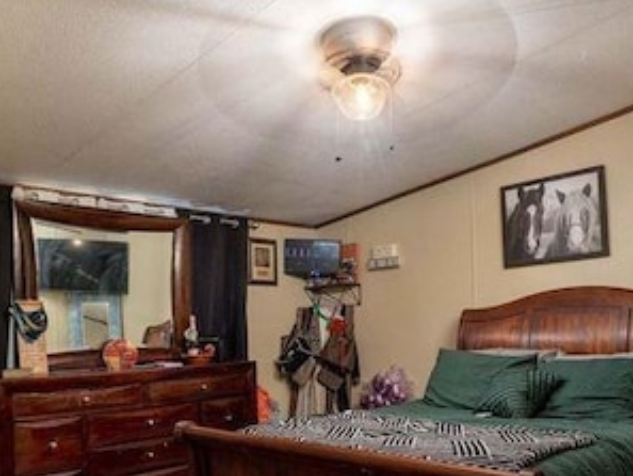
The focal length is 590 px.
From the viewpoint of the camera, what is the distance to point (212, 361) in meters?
4.34

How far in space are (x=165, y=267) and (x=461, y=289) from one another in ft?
7.11

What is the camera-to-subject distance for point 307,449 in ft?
6.55

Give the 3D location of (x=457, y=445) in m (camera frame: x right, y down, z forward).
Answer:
(0.49, 0.71, 1.91)

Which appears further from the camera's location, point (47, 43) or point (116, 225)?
point (116, 225)

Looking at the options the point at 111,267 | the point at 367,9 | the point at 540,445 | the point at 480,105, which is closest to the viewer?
the point at 540,445

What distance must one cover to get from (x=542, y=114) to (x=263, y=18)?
188 centimetres

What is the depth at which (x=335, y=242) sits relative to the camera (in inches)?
200

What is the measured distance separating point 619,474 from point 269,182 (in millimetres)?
2994

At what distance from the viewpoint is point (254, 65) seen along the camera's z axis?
280cm

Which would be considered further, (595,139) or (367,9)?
(595,139)

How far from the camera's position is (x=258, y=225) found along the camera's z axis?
5.02m

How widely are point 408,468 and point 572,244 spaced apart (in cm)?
250

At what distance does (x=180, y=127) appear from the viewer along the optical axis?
3326 millimetres

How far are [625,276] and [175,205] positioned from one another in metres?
3.12

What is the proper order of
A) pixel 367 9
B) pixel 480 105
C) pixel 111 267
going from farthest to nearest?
pixel 111 267
pixel 480 105
pixel 367 9

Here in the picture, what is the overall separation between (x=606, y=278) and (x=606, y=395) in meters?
1.05

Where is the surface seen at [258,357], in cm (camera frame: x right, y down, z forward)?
(-45, 99, 482)

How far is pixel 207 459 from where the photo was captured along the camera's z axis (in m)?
2.52

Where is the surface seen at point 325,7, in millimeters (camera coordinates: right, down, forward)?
(52, -859, 2394)

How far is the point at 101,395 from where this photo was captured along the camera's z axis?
3.55 meters

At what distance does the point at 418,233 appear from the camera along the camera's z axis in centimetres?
463

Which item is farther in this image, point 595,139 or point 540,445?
point 595,139
